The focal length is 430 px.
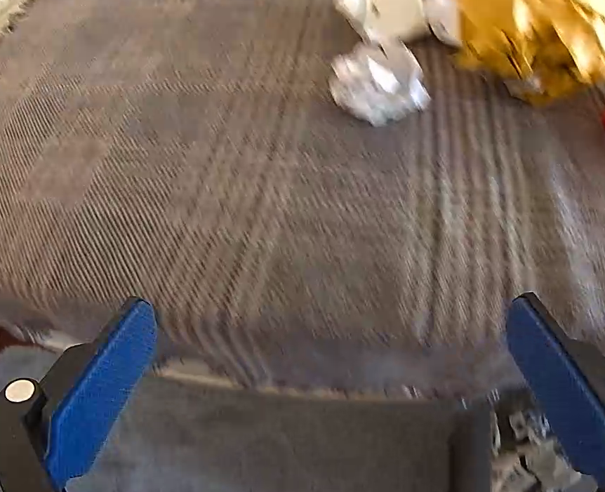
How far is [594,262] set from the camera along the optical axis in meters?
0.18

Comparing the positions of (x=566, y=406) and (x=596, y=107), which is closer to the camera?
(x=566, y=406)

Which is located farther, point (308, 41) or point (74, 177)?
point (308, 41)

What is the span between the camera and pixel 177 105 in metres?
0.26

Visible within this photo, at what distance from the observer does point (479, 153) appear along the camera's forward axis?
21.5 centimetres

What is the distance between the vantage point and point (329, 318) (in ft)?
0.61

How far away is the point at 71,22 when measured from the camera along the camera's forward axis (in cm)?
34.4

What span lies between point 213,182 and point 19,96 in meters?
0.23

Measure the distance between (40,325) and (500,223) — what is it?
29.2cm

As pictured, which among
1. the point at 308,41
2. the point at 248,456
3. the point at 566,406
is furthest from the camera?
the point at 248,456

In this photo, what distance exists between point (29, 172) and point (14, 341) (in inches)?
20.20

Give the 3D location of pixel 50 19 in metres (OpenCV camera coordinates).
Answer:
(-0.279, -0.228, 0.359)

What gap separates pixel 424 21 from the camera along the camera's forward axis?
253 millimetres

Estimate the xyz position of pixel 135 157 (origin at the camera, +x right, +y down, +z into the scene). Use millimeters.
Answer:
(-101, -50, 243)

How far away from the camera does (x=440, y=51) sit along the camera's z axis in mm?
258

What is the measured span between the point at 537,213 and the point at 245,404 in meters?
0.46

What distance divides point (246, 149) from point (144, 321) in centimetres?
14.6

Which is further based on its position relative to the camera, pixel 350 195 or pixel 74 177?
pixel 74 177

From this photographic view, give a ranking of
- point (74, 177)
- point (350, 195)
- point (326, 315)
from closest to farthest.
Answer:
point (326, 315) < point (350, 195) < point (74, 177)

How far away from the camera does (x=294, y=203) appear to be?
0.21m

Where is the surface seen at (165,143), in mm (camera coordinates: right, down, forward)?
(-82, -59, 245)

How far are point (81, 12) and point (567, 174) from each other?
0.45 metres

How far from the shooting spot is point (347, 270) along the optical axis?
0.20 metres
